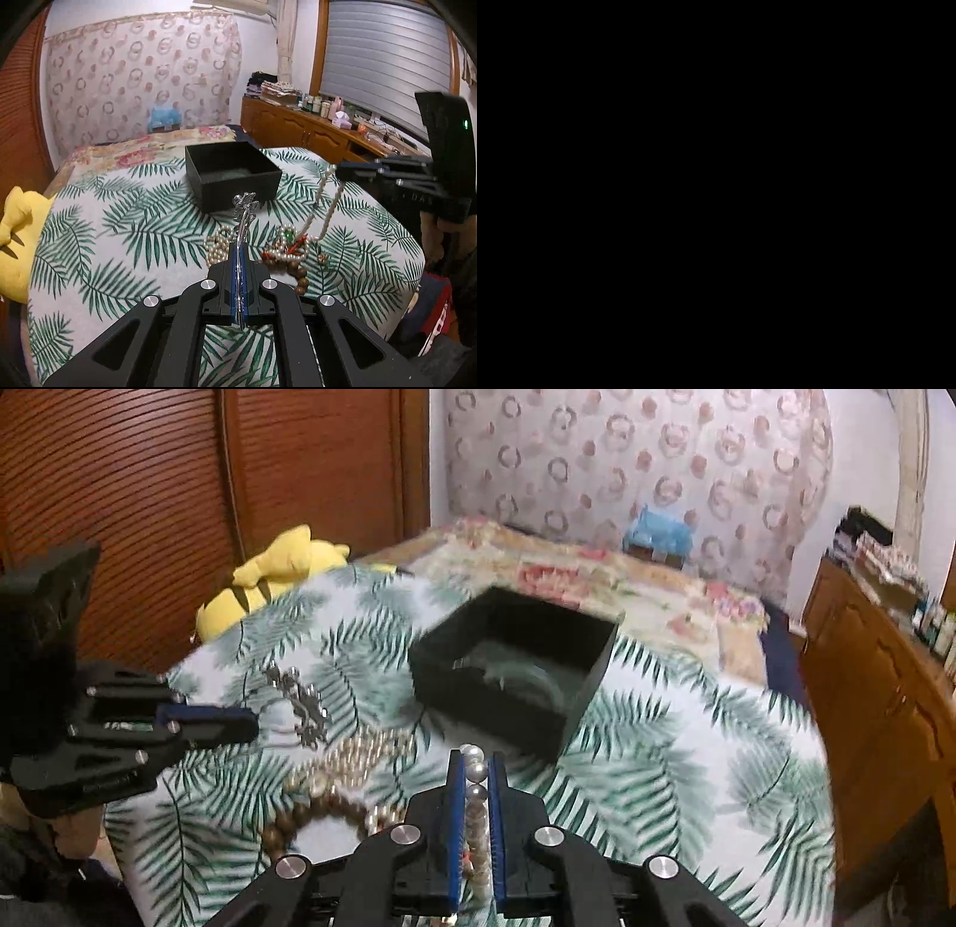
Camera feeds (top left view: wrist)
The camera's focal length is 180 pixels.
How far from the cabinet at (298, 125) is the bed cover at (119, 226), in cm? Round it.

161

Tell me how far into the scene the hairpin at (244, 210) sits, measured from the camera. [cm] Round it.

14

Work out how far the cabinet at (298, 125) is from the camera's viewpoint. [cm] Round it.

147

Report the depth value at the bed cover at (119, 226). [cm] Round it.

22

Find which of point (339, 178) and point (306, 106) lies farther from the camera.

point (306, 106)

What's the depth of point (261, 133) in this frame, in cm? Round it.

198

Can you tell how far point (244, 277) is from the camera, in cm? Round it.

9

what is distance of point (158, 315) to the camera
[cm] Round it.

6

